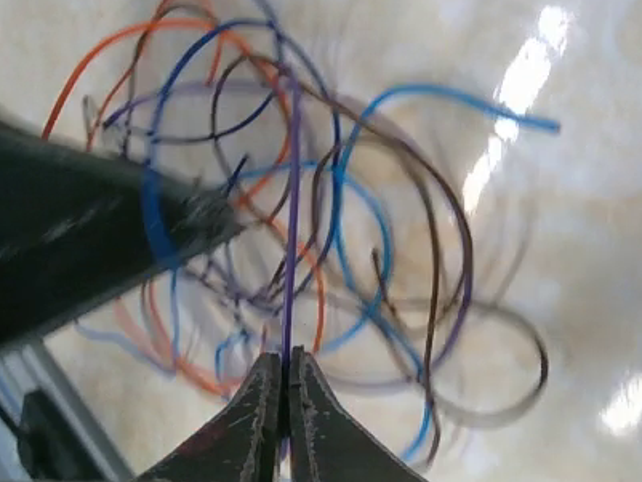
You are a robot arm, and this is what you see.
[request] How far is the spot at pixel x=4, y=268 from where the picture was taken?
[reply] Roughly 166 mm from the viewpoint.
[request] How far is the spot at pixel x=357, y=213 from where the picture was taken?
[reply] Roughly 213 mm from the viewpoint.
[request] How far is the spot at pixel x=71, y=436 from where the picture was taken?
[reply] Roughly 381 mm from the viewpoint.
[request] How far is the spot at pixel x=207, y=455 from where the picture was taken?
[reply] Roughly 84 mm from the viewpoint.
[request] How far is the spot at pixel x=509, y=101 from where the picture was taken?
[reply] Roughly 172 mm from the viewpoint.
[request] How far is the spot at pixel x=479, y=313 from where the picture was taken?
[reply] Roughly 187 mm from the viewpoint.
